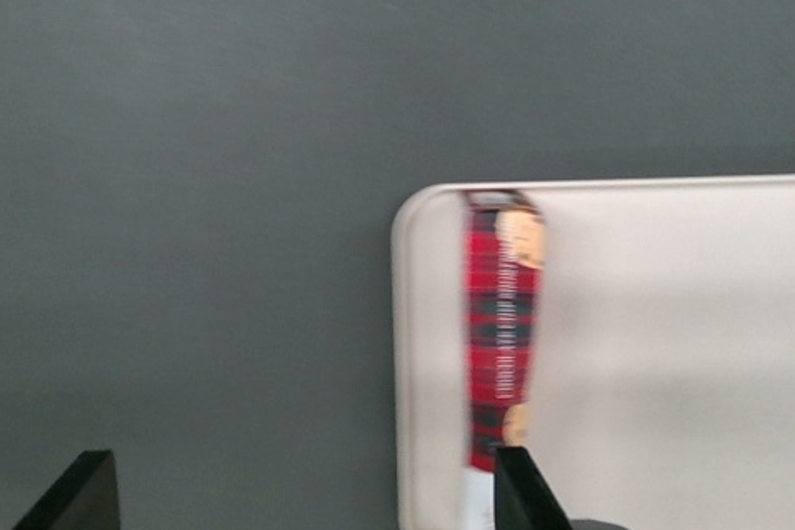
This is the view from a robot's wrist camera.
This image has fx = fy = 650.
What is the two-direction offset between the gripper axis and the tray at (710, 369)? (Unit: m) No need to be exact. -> 0.24 right, 0.07 down
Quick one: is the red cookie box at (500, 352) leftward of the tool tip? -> No.
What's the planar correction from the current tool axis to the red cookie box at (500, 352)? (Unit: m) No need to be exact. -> 0.10 right, 0.04 down
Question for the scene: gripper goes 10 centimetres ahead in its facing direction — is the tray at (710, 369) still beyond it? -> Yes.
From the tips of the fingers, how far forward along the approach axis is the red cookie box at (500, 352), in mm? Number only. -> 201
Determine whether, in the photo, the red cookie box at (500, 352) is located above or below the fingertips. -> Above.
